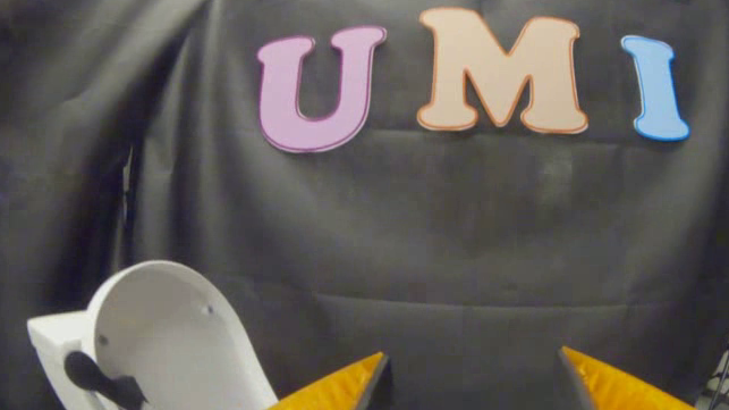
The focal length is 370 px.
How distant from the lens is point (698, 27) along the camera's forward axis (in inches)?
24.43

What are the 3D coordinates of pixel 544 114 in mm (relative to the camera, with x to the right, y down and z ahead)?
(355, -219, 671)

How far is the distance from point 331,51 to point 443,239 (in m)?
0.540

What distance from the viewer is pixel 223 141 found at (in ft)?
2.897

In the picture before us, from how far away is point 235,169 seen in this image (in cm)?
87.0

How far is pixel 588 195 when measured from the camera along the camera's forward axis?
64.8cm

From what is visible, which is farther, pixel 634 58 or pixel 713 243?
pixel 634 58

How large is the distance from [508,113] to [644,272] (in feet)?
1.573

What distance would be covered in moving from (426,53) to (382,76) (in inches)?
4.25

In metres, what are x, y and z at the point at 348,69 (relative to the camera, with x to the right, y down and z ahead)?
(-0.050, -0.336, 0.774)

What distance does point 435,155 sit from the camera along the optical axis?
2.375 ft

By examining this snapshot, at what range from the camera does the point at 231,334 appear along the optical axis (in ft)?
1.977

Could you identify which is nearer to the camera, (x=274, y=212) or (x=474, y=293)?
(x=474, y=293)

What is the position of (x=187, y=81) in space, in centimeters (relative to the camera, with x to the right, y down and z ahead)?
(-49.0, -36.0, 85.2)

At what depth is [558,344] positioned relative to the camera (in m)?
0.622

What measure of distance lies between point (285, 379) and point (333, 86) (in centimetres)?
79.5

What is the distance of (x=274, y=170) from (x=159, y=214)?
0.316 m

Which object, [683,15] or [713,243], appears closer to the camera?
[713,243]

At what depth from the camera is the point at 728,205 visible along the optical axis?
0.570m

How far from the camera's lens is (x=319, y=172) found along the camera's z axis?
0.806 metres

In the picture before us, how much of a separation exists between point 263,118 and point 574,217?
0.738 m
